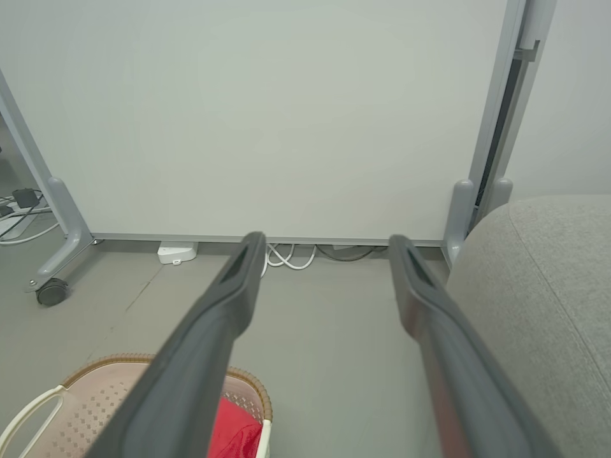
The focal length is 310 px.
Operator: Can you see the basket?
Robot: yes
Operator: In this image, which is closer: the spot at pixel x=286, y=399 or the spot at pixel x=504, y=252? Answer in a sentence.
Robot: Measured from the camera, the closer of the spot at pixel x=286, y=399 and the spot at pixel x=504, y=252 is the spot at pixel x=504, y=252.
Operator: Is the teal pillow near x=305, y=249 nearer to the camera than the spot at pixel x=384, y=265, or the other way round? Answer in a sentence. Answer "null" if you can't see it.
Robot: null
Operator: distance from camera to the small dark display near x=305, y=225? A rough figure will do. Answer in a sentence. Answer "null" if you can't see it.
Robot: null
